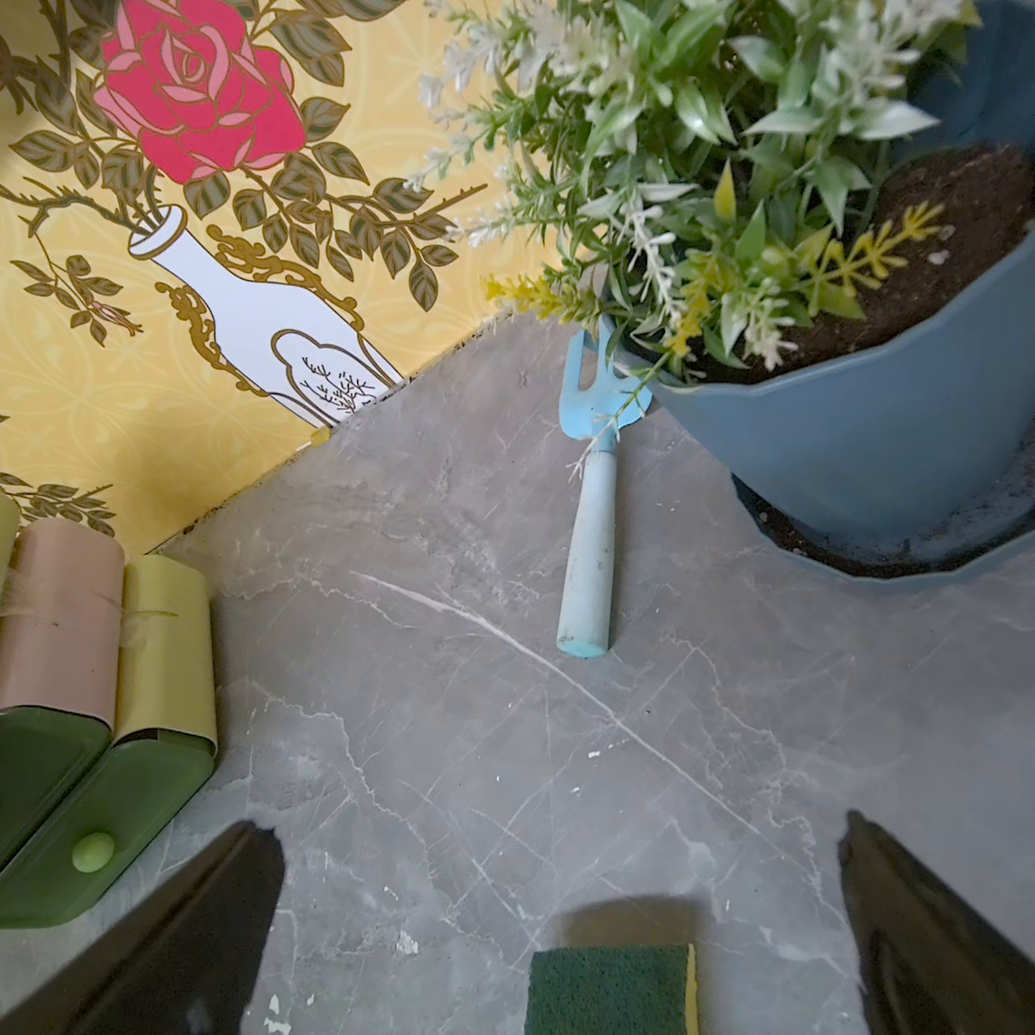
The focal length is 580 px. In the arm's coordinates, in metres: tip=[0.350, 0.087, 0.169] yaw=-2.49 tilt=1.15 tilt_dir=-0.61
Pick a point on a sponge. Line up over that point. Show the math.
Sponge: at (594, 989)
Going straight down, the gripper lands at: (806, 905)
Offset right in the picture ≈ -0.074 m
Offset up in the picture ≈ -0.025 m
Picture right, in the arm's axes = (cos(yaw), sin(yaw)) = (cos(-2.49), sin(-2.49)) = (-0.795, -0.606)
Picture up, in the arm's axes = (-sin(yaw), cos(yaw)) = (0.606, -0.795)
Move = offset right · picture right + offset up · picture up = -0.074 · (-0.795, -0.606) + (-0.025) · (0.606, -0.795) = (0.044, 0.065) m
New position = tip + move = (0.350, 0.087) + (0.044, 0.065) = (0.394, 0.152) m
Length of the move = √(0.044² + 0.065²) = 0.078 m
Lined up to begin with (within 0.02 m)? 0.078 ≥ 0.02, so no
